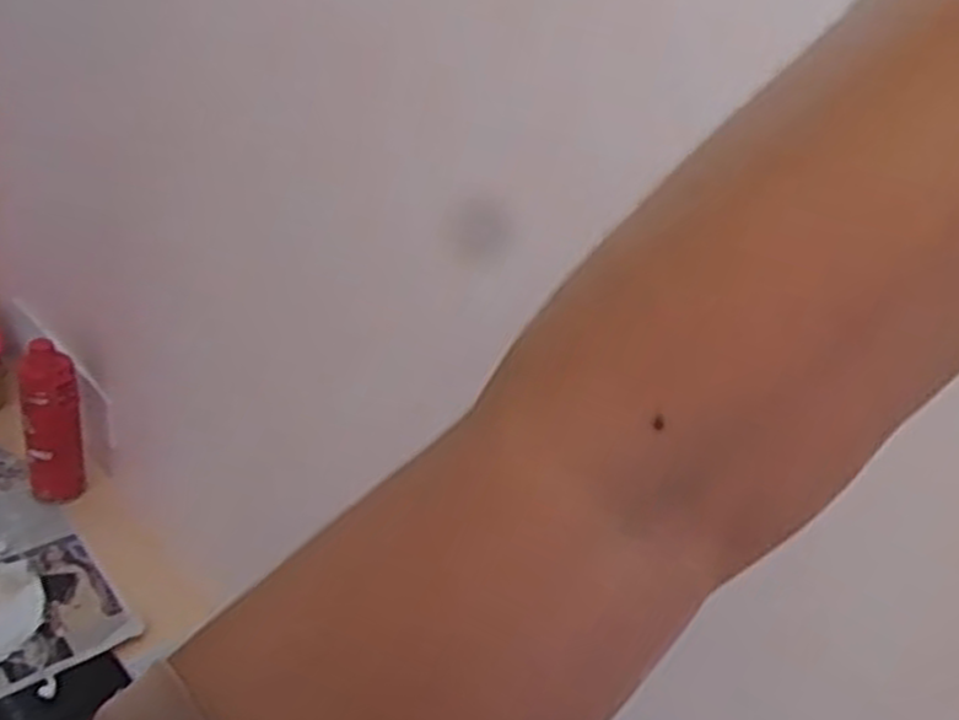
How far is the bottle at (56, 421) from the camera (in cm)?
137.6
